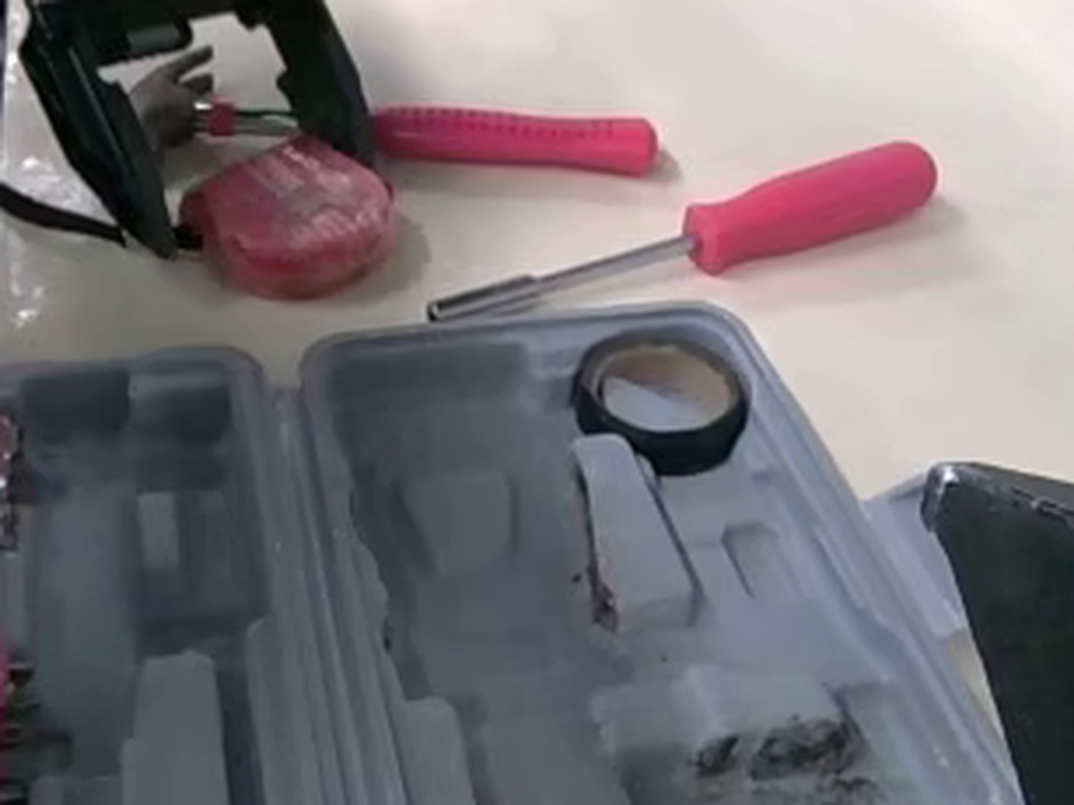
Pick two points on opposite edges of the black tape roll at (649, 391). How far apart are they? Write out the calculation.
Actual span ≈ 4.4 cm
Endpoints: (585, 356), (735, 439)
Span in pixels = √((735 − 585)² + (439 − 356)²) = 171 px
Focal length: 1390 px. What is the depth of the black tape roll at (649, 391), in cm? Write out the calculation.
Depth = focal length × actual span / span in pixels = 1390 × 4.4 / 171 = 35.8 cm
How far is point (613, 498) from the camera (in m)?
0.321
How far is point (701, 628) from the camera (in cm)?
30.1
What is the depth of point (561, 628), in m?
0.303
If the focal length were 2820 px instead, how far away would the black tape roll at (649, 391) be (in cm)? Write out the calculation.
Depth = focal length × actual span / span in pixels = 2820 × 4.4 / 171 = 72.6 cm
